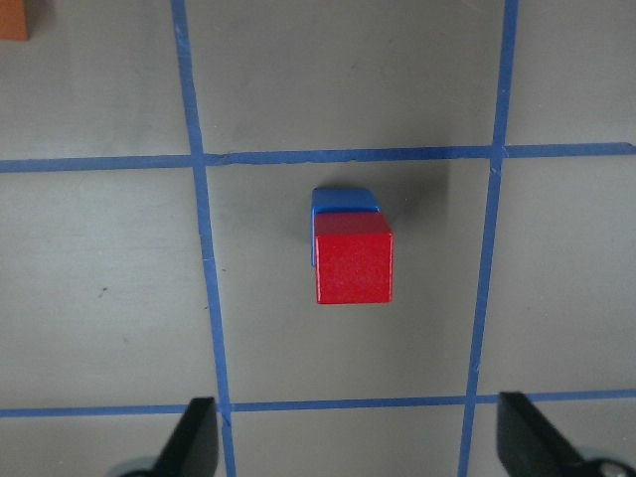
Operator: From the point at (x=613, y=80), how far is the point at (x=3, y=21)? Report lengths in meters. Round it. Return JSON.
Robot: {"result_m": 0.44}
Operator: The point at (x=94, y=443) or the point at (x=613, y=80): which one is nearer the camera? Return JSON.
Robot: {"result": "point at (x=613, y=80)"}
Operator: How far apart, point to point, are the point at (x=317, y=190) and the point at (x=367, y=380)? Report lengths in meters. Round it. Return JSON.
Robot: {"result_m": 0.19}
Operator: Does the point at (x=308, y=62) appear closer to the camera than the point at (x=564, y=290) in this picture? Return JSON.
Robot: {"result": true}
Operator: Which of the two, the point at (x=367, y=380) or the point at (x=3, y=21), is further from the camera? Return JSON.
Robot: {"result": "point at (x=367, y=380)"}
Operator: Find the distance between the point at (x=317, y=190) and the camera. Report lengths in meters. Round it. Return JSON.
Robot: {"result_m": 0.37}
